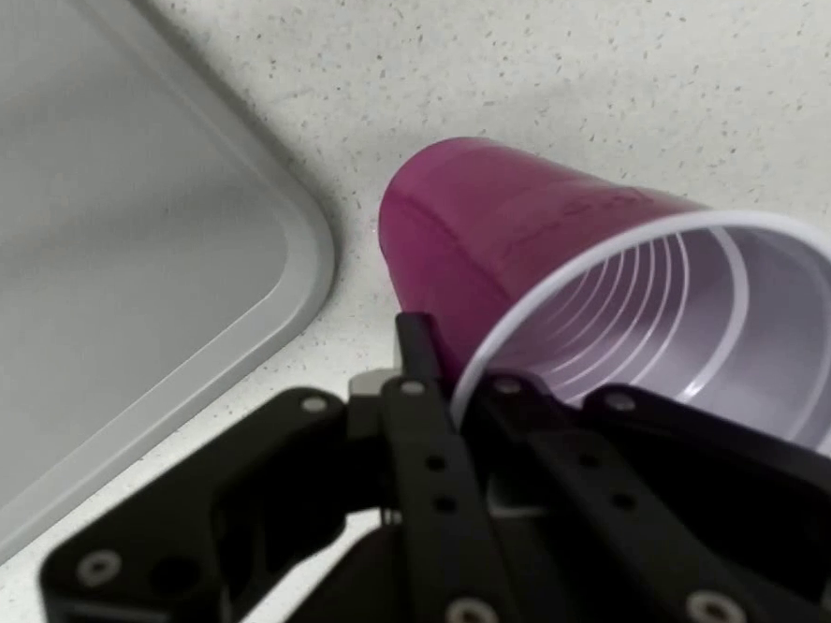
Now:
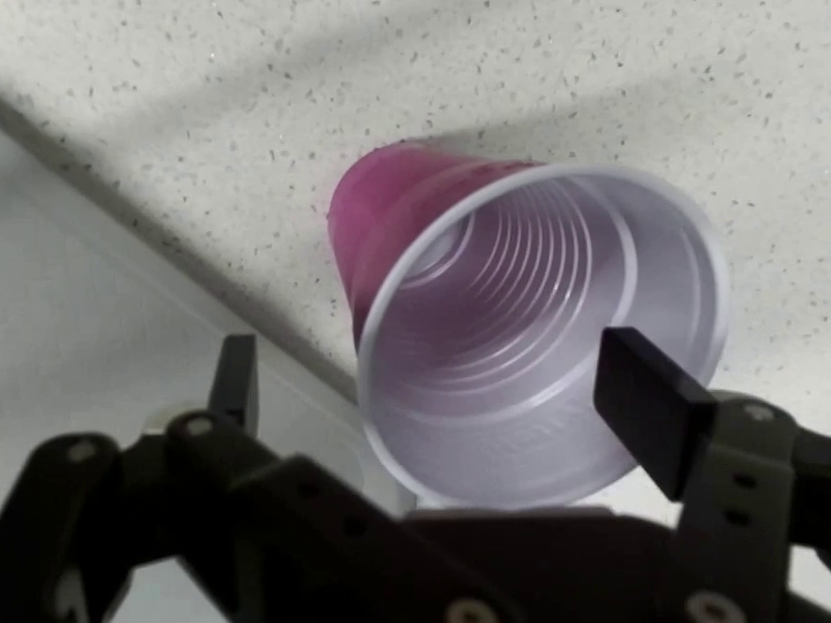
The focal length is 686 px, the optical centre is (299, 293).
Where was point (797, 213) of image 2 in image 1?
[743, 30]
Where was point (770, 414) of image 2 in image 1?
on the gripper
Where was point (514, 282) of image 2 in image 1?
moved
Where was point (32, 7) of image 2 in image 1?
out of view
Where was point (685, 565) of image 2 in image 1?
on the gripper
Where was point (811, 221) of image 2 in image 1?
[755, 40]
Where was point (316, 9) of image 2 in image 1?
out of view
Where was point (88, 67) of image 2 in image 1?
out of view
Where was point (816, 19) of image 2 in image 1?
out of view
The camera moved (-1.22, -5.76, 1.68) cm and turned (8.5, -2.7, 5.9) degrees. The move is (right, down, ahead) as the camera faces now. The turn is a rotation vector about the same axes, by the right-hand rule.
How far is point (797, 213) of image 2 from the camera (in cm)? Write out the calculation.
Same point in image 1: (743, 30)
Lens distortion: small
Corrected for the turn = (743, 30) rotated by (-8.5, 2.7, -5.9) degrees = (743, 91)
Parallax in y = 91 - 213 = -122 px
Pixels from centre = 91 - 293 = -202 px
Depth = (focal length * move down - pixels from centre * move ahead) / parallax = (686 * (-5.76) - (-202) * 1.68) / (-122) = (-3951.36 - (-339.36)) / (-122) = -3612 / (-122) = 29.6 cm
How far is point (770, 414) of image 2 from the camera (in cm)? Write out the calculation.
Same point in image 1: it moves with the camera, so can't triangulate
Depth by eye ~ 11.7 cm
